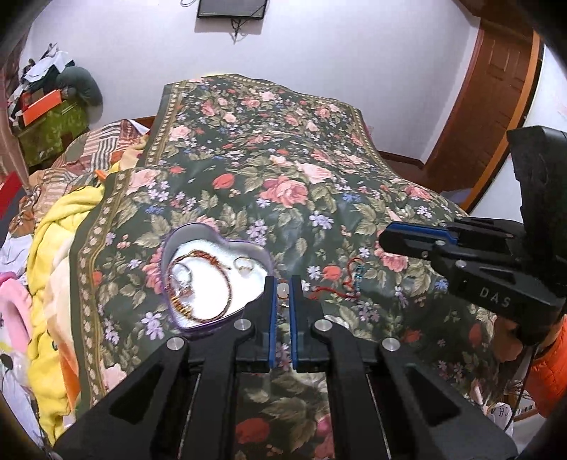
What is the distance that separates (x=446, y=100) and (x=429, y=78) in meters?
0.391

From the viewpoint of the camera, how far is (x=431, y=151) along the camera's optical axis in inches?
71.84

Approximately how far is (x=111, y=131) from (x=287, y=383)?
3.483 ft

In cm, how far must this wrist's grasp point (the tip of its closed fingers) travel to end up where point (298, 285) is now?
2.1

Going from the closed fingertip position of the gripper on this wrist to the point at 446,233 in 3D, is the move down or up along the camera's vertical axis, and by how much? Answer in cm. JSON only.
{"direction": "up", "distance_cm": 3.1}

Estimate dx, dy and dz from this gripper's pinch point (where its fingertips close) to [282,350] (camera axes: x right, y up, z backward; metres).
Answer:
(-0.001, -0.070, -0.034)

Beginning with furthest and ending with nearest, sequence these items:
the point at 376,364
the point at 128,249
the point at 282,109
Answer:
the point at 282,109
the point at 128,249
the point at 376,364

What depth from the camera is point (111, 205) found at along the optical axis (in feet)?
0.766

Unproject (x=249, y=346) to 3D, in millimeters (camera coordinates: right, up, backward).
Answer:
(-13, -43, -70)

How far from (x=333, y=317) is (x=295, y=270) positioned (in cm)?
6.4

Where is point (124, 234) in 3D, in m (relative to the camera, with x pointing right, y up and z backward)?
(-0.184, -0.007, -0.202)

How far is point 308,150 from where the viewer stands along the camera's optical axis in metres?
0.434

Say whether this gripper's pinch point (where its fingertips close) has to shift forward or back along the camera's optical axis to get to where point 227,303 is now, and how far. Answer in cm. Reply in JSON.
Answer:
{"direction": "forward", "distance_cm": 3.5}

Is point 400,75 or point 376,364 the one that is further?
point 400,75

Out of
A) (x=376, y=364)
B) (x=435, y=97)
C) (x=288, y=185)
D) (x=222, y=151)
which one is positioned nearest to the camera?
(x=376, y=364)

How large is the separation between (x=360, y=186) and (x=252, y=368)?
0.306 meters

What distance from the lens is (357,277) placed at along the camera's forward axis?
0.760 feet

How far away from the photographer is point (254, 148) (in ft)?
1.195

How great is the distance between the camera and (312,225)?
246 millimetres

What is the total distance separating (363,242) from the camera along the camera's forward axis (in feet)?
0.856

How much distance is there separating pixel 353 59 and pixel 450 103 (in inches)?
47.34

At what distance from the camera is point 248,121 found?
1.834 ft

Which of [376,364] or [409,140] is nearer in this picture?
[376,364]

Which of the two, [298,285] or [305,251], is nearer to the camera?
[298,285]

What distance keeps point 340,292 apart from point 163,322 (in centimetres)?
17.6

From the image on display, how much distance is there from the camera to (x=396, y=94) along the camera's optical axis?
142.0cm

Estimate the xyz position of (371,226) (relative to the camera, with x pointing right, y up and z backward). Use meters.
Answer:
(0.113, 0.002, -0.267)
